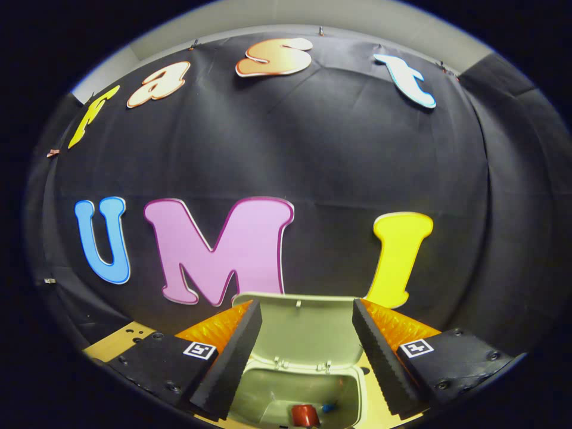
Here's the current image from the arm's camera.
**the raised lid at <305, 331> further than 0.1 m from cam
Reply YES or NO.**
YES

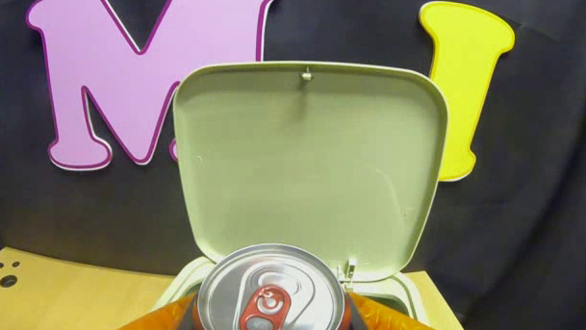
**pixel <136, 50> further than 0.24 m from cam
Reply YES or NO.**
YES

